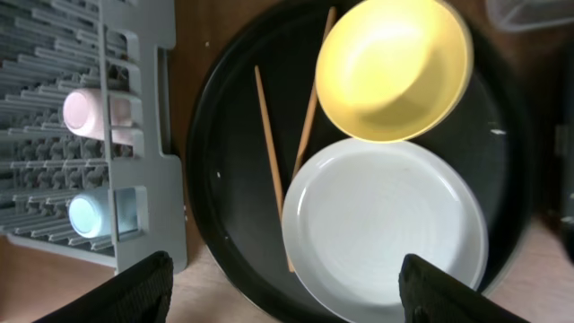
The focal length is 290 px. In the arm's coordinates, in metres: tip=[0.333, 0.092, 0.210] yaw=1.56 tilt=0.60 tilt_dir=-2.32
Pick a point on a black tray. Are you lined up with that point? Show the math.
Black tray: pixel (487, 153)
Spot straight below the gripper: (383, 190)
Gap right in the image ≈ 0.085 m
Gap up in the image ≈ 0.037 m
Image right, in the arm's axes = (cos(yaw), sin(yaw)) = (cos(1.56), sin(1.56)) = (0.011, 1.000)
Image up, in the arm's axes = (-sin(yaw), cos(yaw)) = (-1.000, 0.011)
Move = gap right × image right + gap up × image up = 0.085 × (0.011, 1.000) + 0.037 × (-1.000, 0.011) = (-0.036, 0.085) m
New position = tip + move = (0.333, 0.092) + (-0.036, 0.085) = (0.297, 0.177) m
Length of the move = √((-0.036)² + 0.085²) = 0.092 m
Lined up (within 0.02 m)? 0.092 ≥ 0.02, so no
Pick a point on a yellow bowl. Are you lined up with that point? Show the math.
Yellow bowl: pixel (395, 61)
Spot straight below the gripper: (383, 190)
Gap right in the image ≈ 0.011 m
Gap up in the image ≈ 0.122 m
Image right, in the arm's axes = (cos(yaw), sin(yaw)) = (cos(1.56), sin(1.56)) = (0.011, 1.000)
Image up, in the arm's axes = (-sin(yaw), cos(yaw)) = (-1.000, 0.011)
Move = gap right × image right + gap up × image up = 0.011 × (0.011, 1.000) + 0.122 × (-1.000, 0.011) = (-0.122, 0.012) m
New position = tip + move = (0.333, 0.092) + (-0.122, 0.012) = (0.211, 0.104) m
Length of the move = √((-0.122)² + 0.012²) = 0.123 m
Lined up (within 0.02 m)? 0.123 ≥ 0.02, so no
